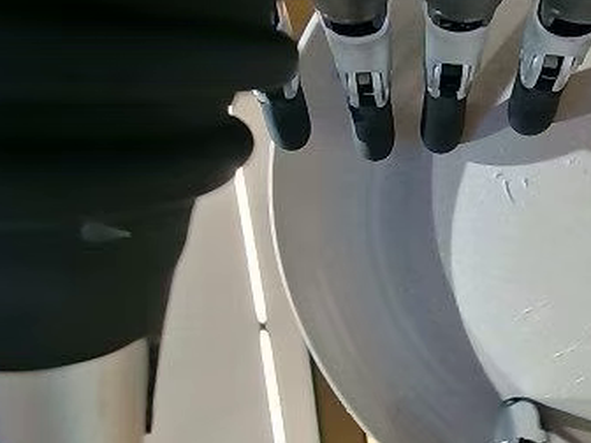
### How far is the point at [48, 18] from where the picture was taken? Report lengths in cm.
around 6.0 centimeters

### Straight-line distance, the point at [581, 25] to the point at [48, 18]? Report lengths in cm.
around 12.9 centimeters

### Camera-to-point at [109, 299] range? Report lengths in cm.
around 7.7 centimeters

### Say the depth of the point at [581, 25]. Report lengths in cm.
around 14.0 centimeters

### How far does the point at [175, 234] sit from the point at [109, 299]? Report lengths in cm.
around 1.2 centimeters

### What depth would a depth sensor at the camera report for the point at [175, 234]? Report lengths in cm.
around 8.0 centimeters

### I'd like the distance from the camera to the point at [569, 412]. Report lengths in cm.
around 21.0 centimeters

### What is the Euclidean distance between the point at [569, 412] and the point at [80, 377]? Report lengths in cm.
around 20.1 centimeters

